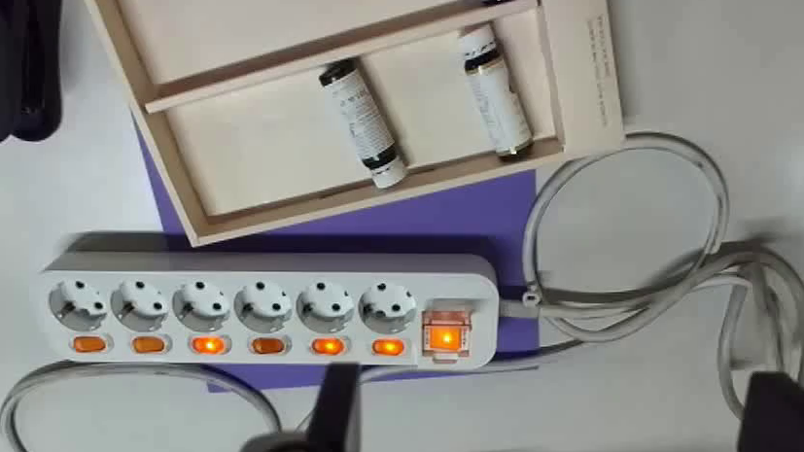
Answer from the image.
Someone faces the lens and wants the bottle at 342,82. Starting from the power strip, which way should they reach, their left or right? Left.
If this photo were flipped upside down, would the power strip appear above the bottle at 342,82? Yes.
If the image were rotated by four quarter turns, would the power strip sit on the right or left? Left.
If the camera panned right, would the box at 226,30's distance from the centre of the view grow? Yes.
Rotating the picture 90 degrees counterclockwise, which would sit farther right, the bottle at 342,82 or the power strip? The power strip.
